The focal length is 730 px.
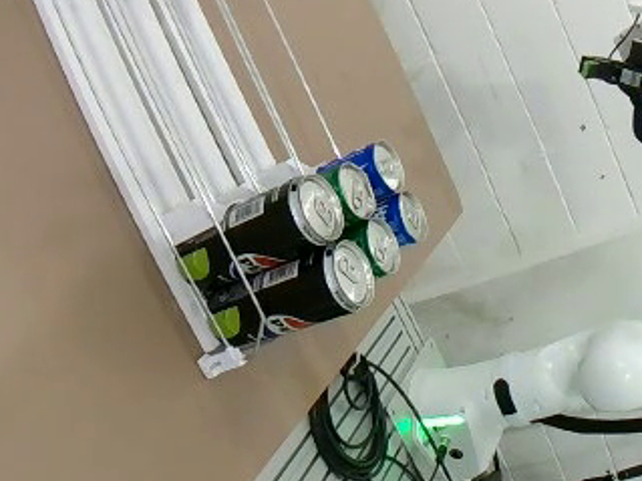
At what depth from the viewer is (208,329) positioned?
60.6 cm

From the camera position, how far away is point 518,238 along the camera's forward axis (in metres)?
2.178

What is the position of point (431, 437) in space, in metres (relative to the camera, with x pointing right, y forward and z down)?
(0.167, 1.085, 0.303)

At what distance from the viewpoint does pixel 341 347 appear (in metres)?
0.782

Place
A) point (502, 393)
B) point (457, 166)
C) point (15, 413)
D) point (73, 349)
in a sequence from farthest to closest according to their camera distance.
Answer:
point (457, 166), point (502, 393), point (73, 349), point (15, 413)

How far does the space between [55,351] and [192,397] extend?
0.135 meters

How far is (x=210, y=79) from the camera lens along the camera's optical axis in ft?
2.379

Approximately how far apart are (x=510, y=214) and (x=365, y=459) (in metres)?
1.343

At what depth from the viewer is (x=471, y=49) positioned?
2042mm

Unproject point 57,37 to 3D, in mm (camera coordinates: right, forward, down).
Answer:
(-220, 563, -169)

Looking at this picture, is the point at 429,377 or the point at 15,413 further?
the point at 429,377

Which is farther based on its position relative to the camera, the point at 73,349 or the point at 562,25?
the point at 562,25

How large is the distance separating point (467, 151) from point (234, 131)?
1.527 meters

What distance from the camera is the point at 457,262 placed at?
90.41 inches

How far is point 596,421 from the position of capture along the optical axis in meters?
0.991

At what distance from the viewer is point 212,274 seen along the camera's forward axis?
58.2 cm

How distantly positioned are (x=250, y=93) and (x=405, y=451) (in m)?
0.605

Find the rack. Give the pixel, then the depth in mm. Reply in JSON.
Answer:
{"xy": [151, 31], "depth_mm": 666}
